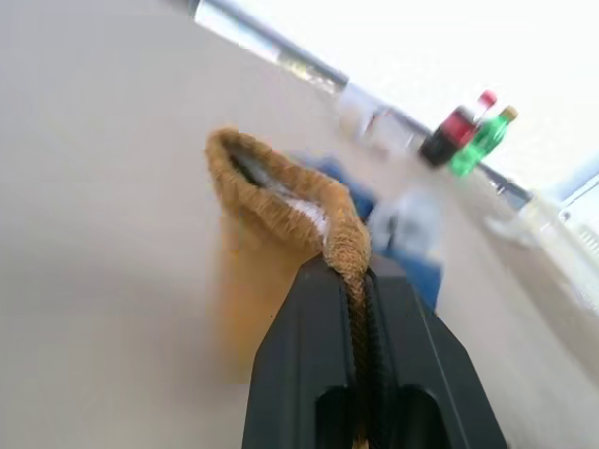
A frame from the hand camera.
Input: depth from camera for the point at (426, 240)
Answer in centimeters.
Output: 42.7
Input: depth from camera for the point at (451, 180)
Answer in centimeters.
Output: 77.8
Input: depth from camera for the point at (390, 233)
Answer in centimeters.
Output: 38.5
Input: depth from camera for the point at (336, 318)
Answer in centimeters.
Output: 6.6
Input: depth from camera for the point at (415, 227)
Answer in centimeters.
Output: 40.9
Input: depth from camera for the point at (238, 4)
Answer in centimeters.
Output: 74.1
